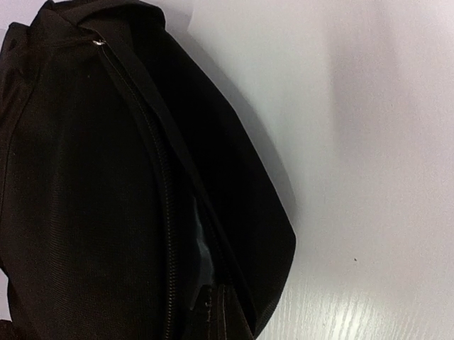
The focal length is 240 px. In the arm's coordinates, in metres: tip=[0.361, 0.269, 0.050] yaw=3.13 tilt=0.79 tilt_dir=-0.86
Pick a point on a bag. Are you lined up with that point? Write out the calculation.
Bag: pixel (145, 229)
Going straight down, the gripper lands at: (253, 276)
Offset right in the picture: about -0.044 m
Offset up in the picture: about 0.024 m
Picture right, in the arm's axes = (cos(yaw), sin(yaw)) = (cos(3.13), sin(3.13)) = (-1.000, 0.012)
Picture up, in the arm's axes = (-sin(yaw), cos(yaw)) = (-0.012, -1.000)
Move = offset right * picture right + offset up * picture up = -0.044 * (-1.000, 0.012) + 0.024 * (-0.012, -1.000) = (0.044, -0.025) m
Goal = tip + move = (0.361, 0.269) + (0.044, -0.025) = (0.405, 0.244) m
Length of the move = sqrt(0.044^2 + (-0.025)^2) = 0.051 m
Lined up (within 0.02 m)? 0.051 >= 0.02, so no
